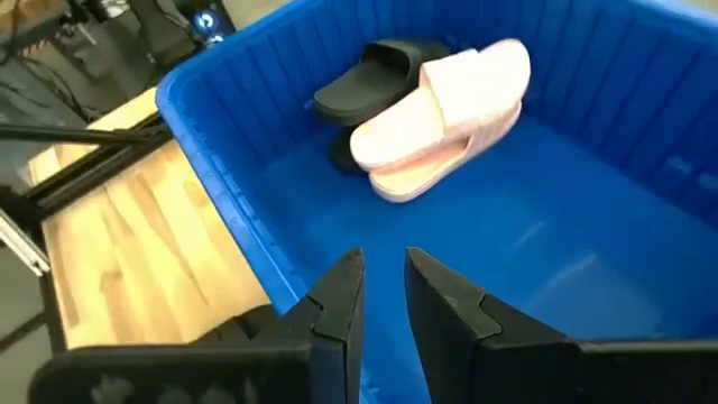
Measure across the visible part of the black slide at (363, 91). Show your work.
True span ≈ 16.2 cm
Opposite edges: (331, 121), (415, 44)
Span in pixels = √((415 - 331)² + (121 - 44)²) = 114 px
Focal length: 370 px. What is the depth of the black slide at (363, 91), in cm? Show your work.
Distance = focal length × true span / span in pixels = 370 × 16.2 / 114 = 52.6 cm
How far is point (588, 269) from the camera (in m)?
0.420
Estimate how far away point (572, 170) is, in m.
0.493
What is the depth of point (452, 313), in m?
0.071
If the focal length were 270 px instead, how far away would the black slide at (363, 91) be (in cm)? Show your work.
Distance = focal length × true span / span in pixels = 270 × 16.2 / 114 = 38.4 cm
